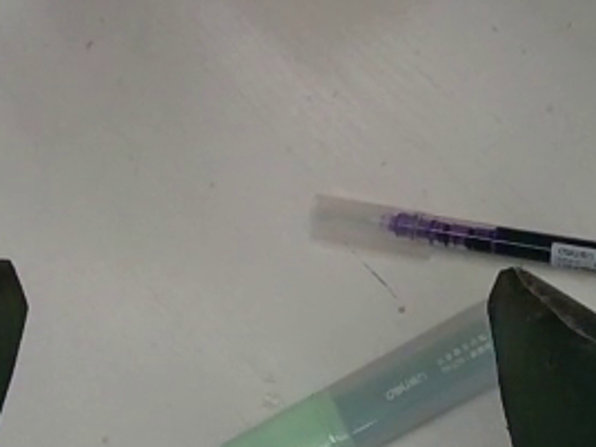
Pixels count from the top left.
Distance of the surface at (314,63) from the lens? 332mm
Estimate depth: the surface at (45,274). 355mm
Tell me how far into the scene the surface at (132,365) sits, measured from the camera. 329mm
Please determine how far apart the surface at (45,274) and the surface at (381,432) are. 159mm
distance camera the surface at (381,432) 274mm
